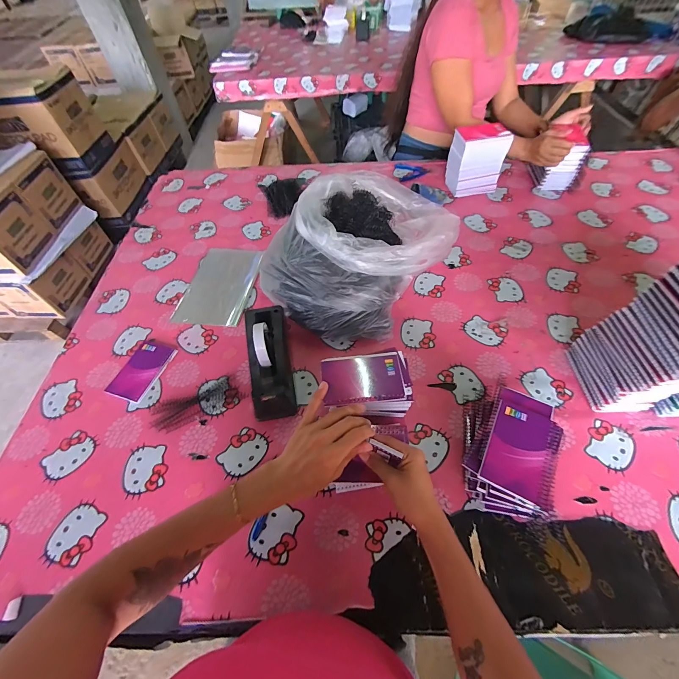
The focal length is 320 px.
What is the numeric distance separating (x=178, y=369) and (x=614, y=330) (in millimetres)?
825

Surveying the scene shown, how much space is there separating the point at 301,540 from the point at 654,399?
2.138ft

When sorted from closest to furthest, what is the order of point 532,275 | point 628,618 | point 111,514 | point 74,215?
1. point 628,618
2. point 111,514
3. point 532,275
4. point 74,215

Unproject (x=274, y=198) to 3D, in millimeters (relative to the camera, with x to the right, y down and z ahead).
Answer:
(-206, -448, 1011)

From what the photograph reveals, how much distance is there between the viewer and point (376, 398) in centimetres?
50.5

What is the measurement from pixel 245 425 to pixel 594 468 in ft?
2.024

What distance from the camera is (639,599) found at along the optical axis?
1.471ft

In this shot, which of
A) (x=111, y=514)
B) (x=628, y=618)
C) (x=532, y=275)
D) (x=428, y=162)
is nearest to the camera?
(x=628, y=618)

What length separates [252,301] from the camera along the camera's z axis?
2.580 feet

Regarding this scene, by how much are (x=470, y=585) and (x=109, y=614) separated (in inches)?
14.57

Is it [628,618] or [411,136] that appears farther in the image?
[411,136]

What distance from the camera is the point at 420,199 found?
0.743m

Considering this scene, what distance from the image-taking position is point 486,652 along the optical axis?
1.061 feet

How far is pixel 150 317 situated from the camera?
764 millimetres

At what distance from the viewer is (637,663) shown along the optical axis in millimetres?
1104

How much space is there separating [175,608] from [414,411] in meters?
0.473

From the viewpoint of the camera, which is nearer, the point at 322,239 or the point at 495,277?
the point at 322,239

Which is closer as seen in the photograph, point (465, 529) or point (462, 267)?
point (465, 529)

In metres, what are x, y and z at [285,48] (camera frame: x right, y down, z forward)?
(-0.368, -2.000, 2.192)

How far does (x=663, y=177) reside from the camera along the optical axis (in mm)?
1011

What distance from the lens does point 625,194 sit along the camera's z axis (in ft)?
3.192

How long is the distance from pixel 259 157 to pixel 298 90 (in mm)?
511

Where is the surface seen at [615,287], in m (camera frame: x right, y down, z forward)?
(0.661, -0.124, 0.764)
